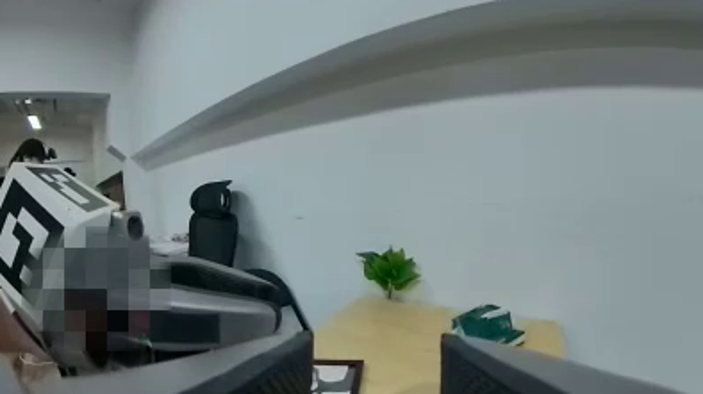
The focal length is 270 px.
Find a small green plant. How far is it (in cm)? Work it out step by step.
Pixel: (389, 270)
Endpoints: (369, 279), (406, 257)
Size in the image = sqrt((406 - 369)**2 + (279 - 257)**2) = 43 px
Physical size ~ 13.3 cm
Distance = focal length * physical size / size in the image = 270 * 13.3 / 43 = 83.5 cm
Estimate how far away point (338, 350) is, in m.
0.61
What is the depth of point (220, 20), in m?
1.00
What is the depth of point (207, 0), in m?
1.07
